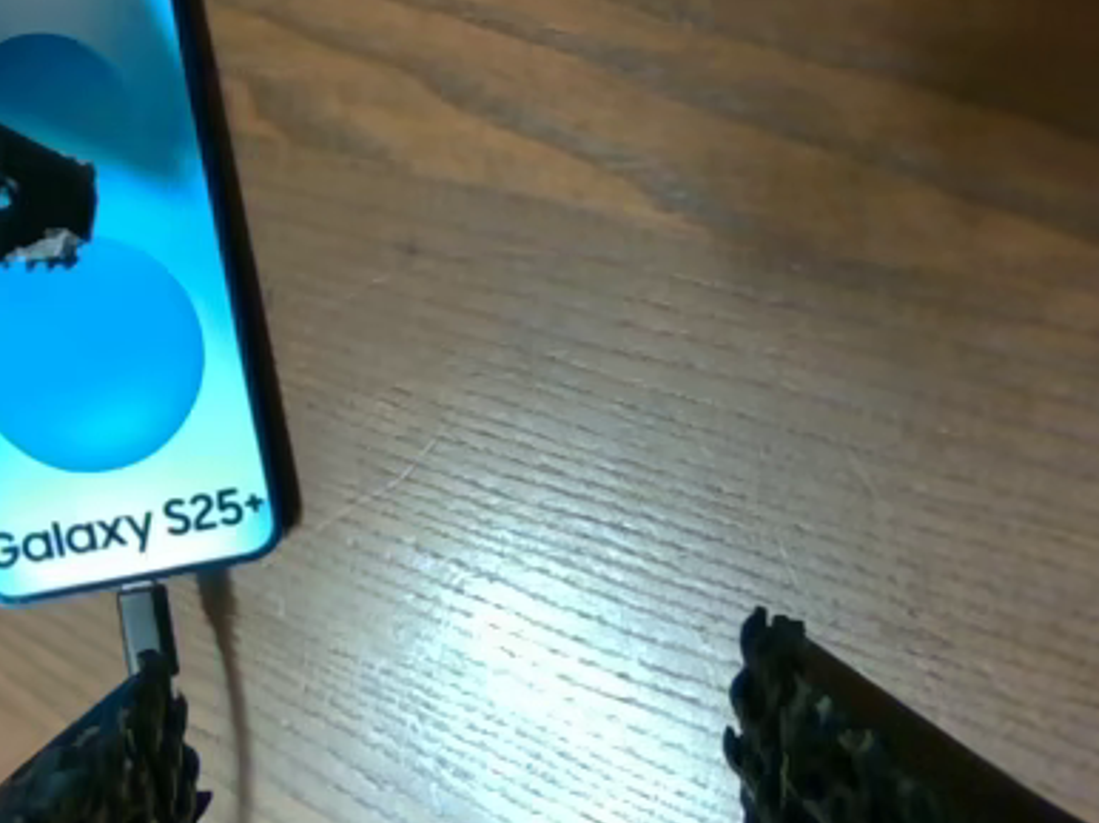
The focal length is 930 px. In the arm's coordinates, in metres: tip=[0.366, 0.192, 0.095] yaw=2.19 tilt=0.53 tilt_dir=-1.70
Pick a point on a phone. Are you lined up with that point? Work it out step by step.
Phone: pixel (103, 371)
Going straight down, the gripper lands at: (632, 532)
Error right in the image ≈ -0.123 m
Error up in the image ≈ 0.030 m
Image right, in the arm's axes = (cos(yaw), sin(yaw)) = (cos(2.19), sin(2.19)) = (-0.580, 0.814)
Image up, in the arm's axes = (-sin(yaw), cos(yaw)) = (-0.814, -0.580)
Move = error right × image right + error up × image up = -0.123 × (-0.580, 0.814) + 0.030 × (-0.814, -0.580) = (0.047, -0.118) m
Target = tip + move = (0.366, 0.192) + (0.047, -0.118) = (0.413, 0.074) m
Distance to move = √(0.047² + (-0.118)²) = 0.127 m
Lined up (within 0.02 m)? 0.127 ≥ 0.02, so no
